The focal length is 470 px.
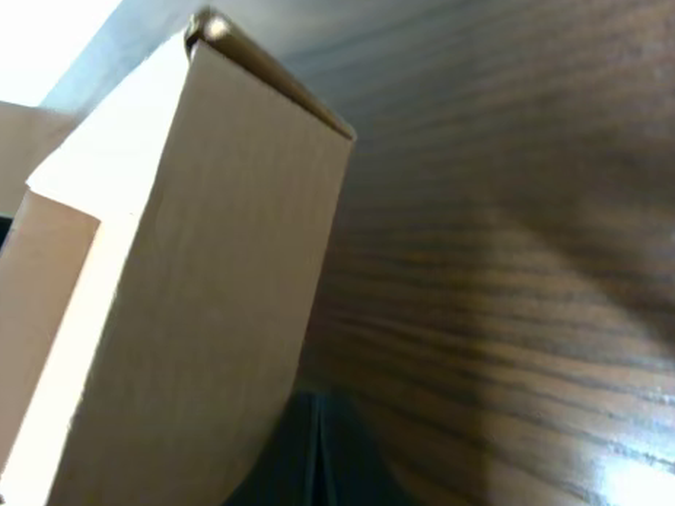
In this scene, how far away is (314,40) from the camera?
0.208m

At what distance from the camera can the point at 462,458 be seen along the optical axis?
0.483ft

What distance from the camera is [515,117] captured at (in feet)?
0.453

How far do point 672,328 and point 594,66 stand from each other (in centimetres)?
6.7

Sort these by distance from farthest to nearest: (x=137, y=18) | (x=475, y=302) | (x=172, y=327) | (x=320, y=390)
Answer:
(x=137, y=18) → (x=320, y=390) → (x=475, y=302) → (x=172, y=327)

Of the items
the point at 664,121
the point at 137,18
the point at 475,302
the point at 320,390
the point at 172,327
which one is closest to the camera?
the point at 172,327

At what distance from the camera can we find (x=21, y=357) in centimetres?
21.6

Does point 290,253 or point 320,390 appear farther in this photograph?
point 320,390

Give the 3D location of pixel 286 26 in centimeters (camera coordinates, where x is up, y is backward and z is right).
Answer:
(10.9, -22.5, -2.5)

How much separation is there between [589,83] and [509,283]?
57mm

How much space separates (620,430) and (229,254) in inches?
4.01

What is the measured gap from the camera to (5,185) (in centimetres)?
73.5

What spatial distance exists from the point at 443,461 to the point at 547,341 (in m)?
0.053

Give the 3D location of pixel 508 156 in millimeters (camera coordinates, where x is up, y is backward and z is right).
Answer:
(28, -139, 50)

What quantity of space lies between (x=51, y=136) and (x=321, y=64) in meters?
0.575

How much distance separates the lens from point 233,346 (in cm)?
9.5

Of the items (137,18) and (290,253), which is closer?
(290,253)

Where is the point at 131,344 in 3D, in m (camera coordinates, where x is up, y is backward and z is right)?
(-0.016, -0.083, -0.037)

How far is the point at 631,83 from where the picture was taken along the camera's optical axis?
0.116 meters

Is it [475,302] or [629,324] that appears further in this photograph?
[475,302]

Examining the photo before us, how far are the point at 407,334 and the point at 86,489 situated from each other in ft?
0.359

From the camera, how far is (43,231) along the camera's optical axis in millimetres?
224

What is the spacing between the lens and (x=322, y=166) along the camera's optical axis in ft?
0.350
